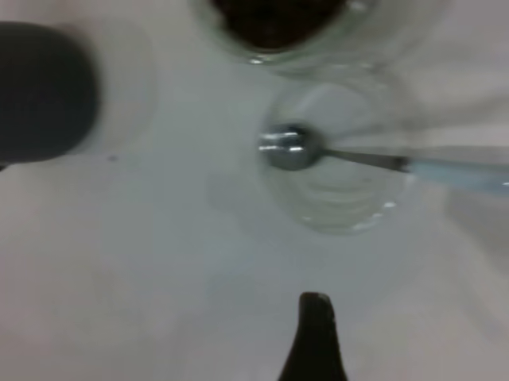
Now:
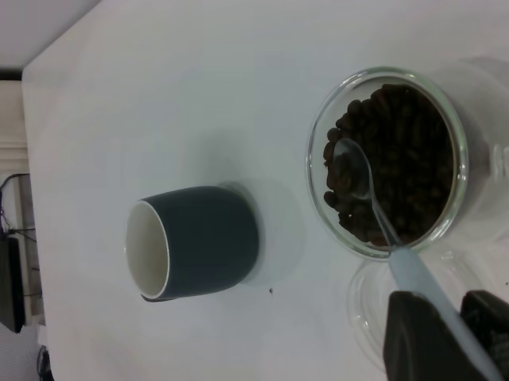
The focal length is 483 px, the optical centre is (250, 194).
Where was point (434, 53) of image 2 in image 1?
out of view
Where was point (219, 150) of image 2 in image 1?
out of view
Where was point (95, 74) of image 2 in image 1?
out of view
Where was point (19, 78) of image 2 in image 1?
out of view
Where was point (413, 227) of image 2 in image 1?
[319, 22]
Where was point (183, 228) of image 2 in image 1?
out of view
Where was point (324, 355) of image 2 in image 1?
[176, 225]
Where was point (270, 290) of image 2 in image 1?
[112, 158]
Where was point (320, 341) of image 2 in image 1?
[173, 210]
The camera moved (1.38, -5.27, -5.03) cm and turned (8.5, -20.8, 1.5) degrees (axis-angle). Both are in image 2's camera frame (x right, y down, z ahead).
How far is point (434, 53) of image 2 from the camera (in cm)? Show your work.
In image 1: out of view, so can't triangulate
Estimated depth ≈ 27.2 cm
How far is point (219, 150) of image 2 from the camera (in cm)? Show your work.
In image 1: out of view, so can't triangulate
Estimated depth ≈ 43.6 cm
